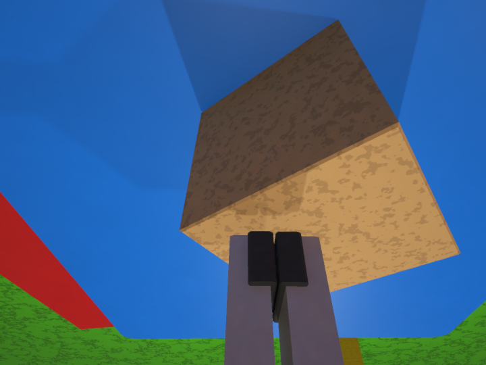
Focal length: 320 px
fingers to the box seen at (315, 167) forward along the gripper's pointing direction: 0.5 inches
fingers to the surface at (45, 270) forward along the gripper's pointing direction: 3.7 inches
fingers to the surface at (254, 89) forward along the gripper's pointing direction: 3.1 inches
